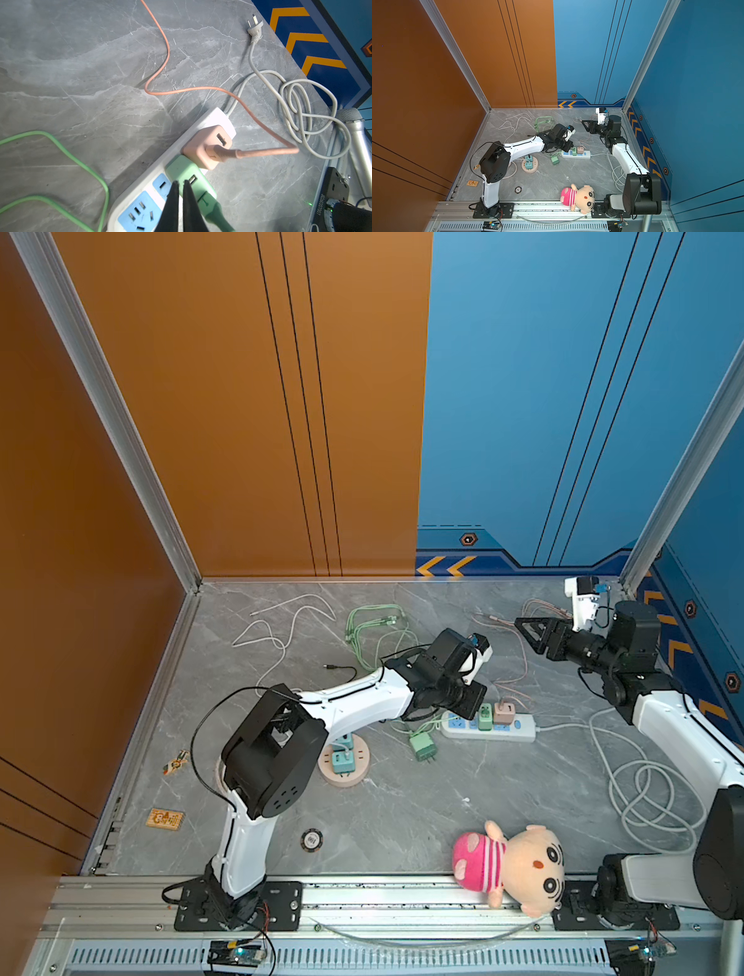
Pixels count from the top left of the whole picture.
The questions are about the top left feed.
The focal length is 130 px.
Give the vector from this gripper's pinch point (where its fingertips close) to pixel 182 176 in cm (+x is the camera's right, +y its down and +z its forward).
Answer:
(0.1, 0.4, 2.4)

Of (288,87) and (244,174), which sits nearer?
(244,174)

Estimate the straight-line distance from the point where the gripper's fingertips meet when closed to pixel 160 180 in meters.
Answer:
0.06

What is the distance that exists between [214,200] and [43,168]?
177 millimetres

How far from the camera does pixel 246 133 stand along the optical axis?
0.24 meters

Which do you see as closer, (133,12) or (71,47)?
(71,47)

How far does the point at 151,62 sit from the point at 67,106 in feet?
0.40

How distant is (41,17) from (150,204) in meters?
0.25

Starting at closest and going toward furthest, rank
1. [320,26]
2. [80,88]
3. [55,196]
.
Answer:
[55,196], [80,88], [320,26]

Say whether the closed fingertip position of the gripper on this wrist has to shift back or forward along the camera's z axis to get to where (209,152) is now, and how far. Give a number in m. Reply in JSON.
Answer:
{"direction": "forward", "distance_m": 0.021}

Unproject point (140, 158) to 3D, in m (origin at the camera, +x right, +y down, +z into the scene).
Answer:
(-0.055, 0.056, 0.172)

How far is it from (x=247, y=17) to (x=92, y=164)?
1.381 ft

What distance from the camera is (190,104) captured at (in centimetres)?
21.6

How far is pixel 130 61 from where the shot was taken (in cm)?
19.5

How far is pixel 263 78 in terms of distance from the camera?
9.36 inches

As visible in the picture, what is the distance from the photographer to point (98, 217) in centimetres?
14.5

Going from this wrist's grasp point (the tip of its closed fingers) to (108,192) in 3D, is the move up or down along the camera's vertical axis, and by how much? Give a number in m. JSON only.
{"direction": "down", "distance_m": 0.036}

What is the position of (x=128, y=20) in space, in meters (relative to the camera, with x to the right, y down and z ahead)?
(-0.085, -0.139, 0.208)

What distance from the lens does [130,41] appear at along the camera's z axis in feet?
0.66

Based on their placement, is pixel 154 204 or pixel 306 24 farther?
pixel 306 24

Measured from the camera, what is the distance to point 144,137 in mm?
179

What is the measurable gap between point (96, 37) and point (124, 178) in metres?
0.18

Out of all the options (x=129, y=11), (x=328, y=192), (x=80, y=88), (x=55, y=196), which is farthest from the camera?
(x=328, y=192)

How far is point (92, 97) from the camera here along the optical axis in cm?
16.7

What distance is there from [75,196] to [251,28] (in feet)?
1.34

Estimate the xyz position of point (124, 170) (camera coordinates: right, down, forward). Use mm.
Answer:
(-73, 66, 163)

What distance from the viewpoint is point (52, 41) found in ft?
0.54
